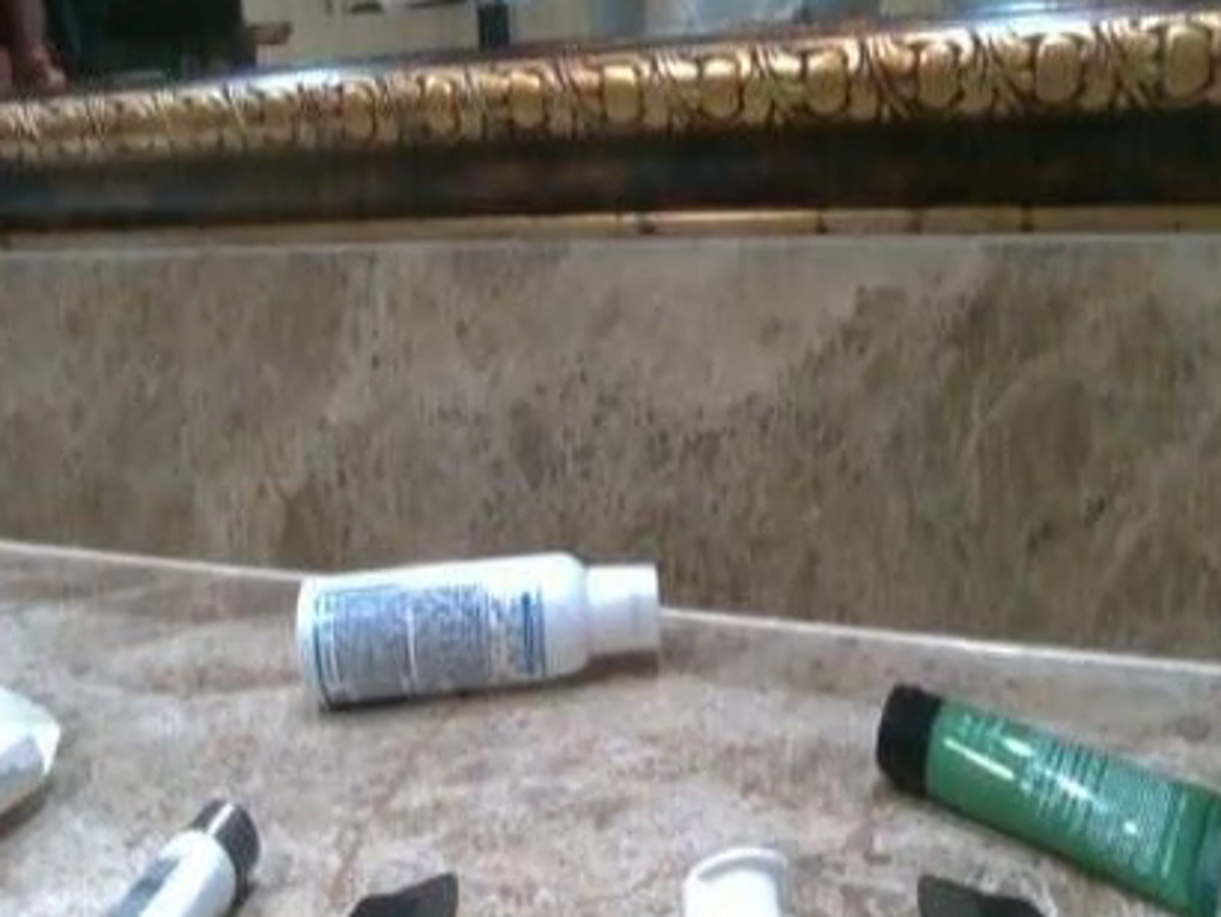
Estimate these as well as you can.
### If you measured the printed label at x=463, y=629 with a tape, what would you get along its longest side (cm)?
8.5 cm

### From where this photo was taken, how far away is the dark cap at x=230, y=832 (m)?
0.286 m

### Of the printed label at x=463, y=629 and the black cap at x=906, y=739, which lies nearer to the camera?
the black cap

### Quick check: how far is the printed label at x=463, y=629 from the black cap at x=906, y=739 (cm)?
16.5 cm

